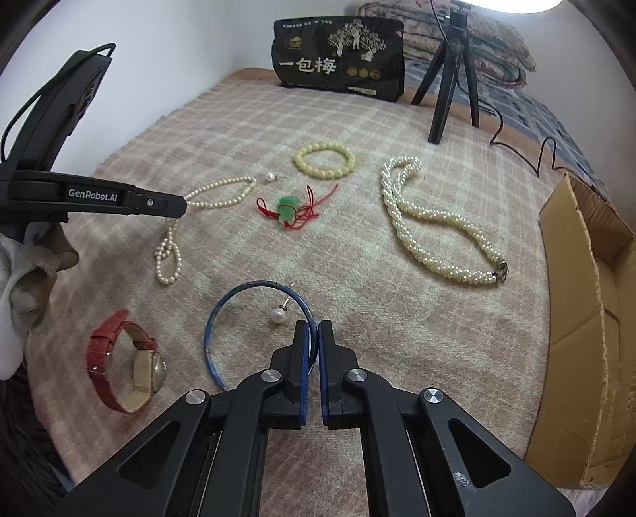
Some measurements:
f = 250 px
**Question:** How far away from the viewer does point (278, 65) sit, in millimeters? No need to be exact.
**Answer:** 337mm

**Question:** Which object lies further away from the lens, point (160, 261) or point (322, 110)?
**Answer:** point (322, 110)

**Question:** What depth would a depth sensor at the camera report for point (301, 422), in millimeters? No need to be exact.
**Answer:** 66mm

